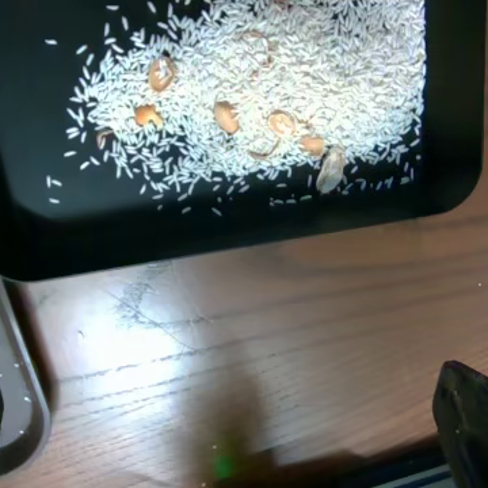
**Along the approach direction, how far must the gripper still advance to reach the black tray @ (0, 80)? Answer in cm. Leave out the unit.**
18.1

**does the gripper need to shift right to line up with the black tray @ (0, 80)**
no

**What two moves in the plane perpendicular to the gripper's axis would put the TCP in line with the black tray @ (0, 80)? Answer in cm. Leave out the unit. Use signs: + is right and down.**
(-11.5, -5.2)

